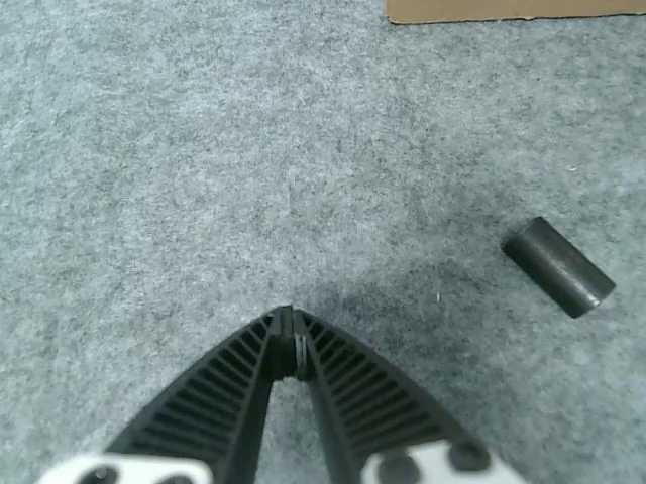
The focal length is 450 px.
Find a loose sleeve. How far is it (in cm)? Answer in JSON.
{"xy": [557, 266], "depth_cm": 15.7}
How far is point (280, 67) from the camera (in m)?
0.22
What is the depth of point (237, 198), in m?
0.19
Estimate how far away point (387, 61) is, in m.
0.21
